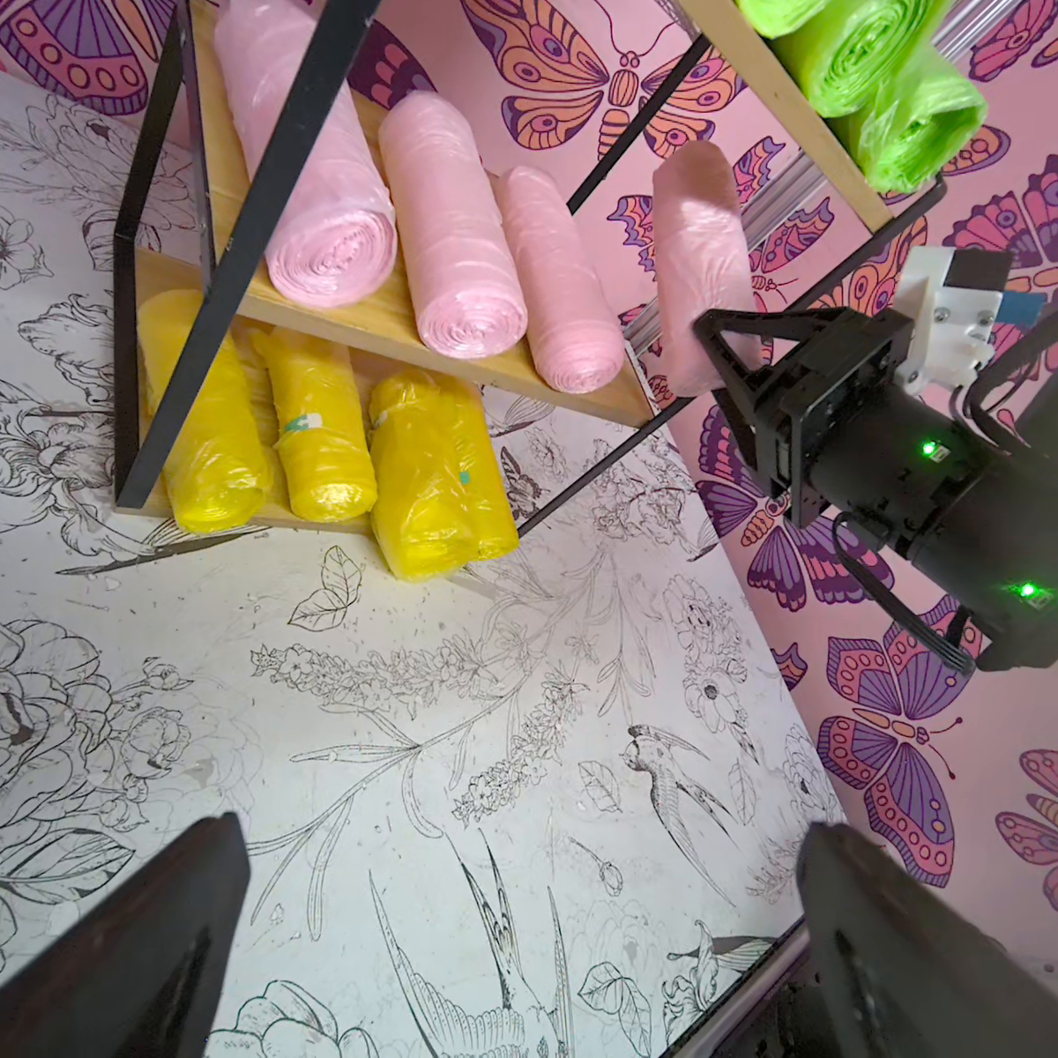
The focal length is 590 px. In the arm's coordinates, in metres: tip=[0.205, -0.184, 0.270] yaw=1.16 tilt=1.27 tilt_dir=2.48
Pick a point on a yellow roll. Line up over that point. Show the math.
Yellow roll: pixel (423, 526)
Going straight down, the gripper lands at: (138, 989)
Error right in the picture ≈ 0.069 m
Error up in the picture ≈ 0.233 m
Picture right, in the arm's axes = (cos(yaw), sin(yaw)) = (cos(1.16), sin(1.16)) = (0.399, 0.917)
Picture up, in the arm's axes = (-sin(yaw), cos(yaw)) = (-0.917, 0.399)
Move = error right × picture right + error up × picture up = 0.069 × (0.399, 0.917) + 0.233 × (-0.917, 0.399) = (-0.186, 0.156) m
Target = tip + move = (0.205, -0.184) + (-0.186, 0.156) = (0.019, -0.028) m
Length of the move = √((-0.186)² + 0.156²) = 0.243 m
Already lined up (within 0.02 m)? 0.243 ≥ 0.02, so no
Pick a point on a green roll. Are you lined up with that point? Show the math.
Green roll: pixel (905, 134)
Going straight down, the gripper lands at: (138, 989)
Error right in the picture ≈ 0.137 m
Error up in the picture ≈ 0.287 m
Picture right, in the arm's axes = (cos(yaw), sin(yaw)) = (cos(1.16), sin(1.16)) = (0.399, 0.917)
Picture up, in the arm's axes = (-sin(yaw), cos(yaw)) = (-0.917, 0.399)
Move = error right × picture right + error up × picture up = 0.137 × (0.399, 0.917) + 0.287 × (-0.917, 0.399) = (-0.209, 0.240) m
Target = tip + move = (0.205, -0.184) + (-0.209, 0.240) = (-0.004, 0.056) m
Length of the move = √((-0.209)² + 0.240²) = 0.318 m
Lined up (within 0.02 m)? 0.318 ≥ 0.02, so no
